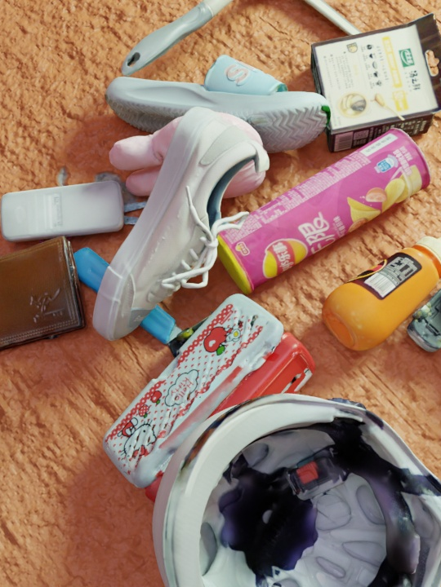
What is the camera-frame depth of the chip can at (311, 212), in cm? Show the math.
Edges: (225, 268), (420, 150)
True span across the line of sight: about 22.7 cm
Span in pixels = sqrt((420 - 225)^2 + (268 - 150)^2) = 228 px
Focal length: about 750 px
Distance from the camera = focal length * true span / span in pixels = 750 * 22.7 / 228 = 74.7 cm
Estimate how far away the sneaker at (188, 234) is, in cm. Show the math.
Edges: (242, 121), (105, 338)
True span across the line of sight: about 24.2 cm
Span in pixels = sqrt((242 - 105)^2 + (338 - 121)^2) = 257 px
Distance from the camera = focal length * true span / span in pixels = 750 * 24.2 / 257 = 70.6 cm
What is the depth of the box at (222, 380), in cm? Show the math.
Edges: (124, 476), (282, 325)
True span across the line of sight: about 20.7 cm
Span in pixels = sqrt((282 - 124)^2 + (476 - 325)^2) = 219 px
Distance from the camera = focal length * true span / span in pixels = 750 * 20.7 / 219 = 70.9 cm
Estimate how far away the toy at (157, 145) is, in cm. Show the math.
Edges: (108, 156), (260, 141)
True span across the line of sight: about 15.7 cm
Span in pixels = sqrt((260 - 108)^2 + (156 - 141)^2) = 153 px
Distance from the camera = focal length * true span / span in pixels = 750 * 15.7 / 153 = 77.0 cm
